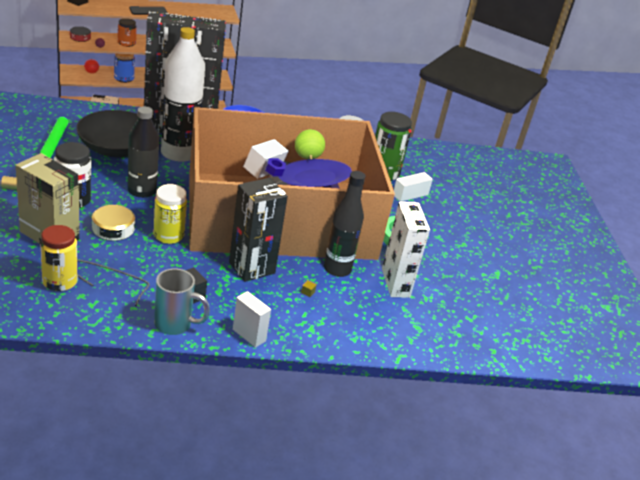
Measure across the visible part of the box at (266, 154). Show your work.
Physical size ≈ 9.1 cm
Edges: (251, 173), (277, 142)
Size in the image = √((277 - 251)² + (173 - 142)²) = 40 px
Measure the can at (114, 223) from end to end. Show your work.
Physical size ≈ 8.3 cm
Edges: (92, 223), (134, 223)
Size in the image = 134 - 92 = 42 px
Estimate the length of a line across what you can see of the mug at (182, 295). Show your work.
Physical size ≈ 11.2 cm
Edges: (182, 270), (182, 332)
Size in the image = 332 - 270 = 62 px
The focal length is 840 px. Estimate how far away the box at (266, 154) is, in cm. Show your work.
Distance from the camera = focal length · physical size / size in the image = 840 · 9.1 / 40 = 191.1 cm
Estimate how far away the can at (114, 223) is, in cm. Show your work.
Distance from the camera = focal length · physical size / size in the image = 840 · 8.3 / 42 = 166.0 cm
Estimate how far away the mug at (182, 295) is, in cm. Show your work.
Distance from the camera = focal length · physical size / size in the image = 840 · 11.2 / 62 = 151.7 cm
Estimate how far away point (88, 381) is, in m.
2.421
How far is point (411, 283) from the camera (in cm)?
168.8
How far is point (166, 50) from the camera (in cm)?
194.7
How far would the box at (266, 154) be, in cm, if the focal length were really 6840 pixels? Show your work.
Distance from the camera = focal length · physical size / size in the image = 6840 · 9.1 / 40 = 1556.1 cm
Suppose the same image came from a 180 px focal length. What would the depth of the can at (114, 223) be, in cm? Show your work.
Distance from the camera = focal length · physical size / size in the image = 180 · 8.3 / 42 = 35.6 cm
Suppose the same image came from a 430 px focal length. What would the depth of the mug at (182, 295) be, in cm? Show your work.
Distance from the camera = focal length · physical size / size in the image = 430 · 11.2 / 62 = 77.7 cm
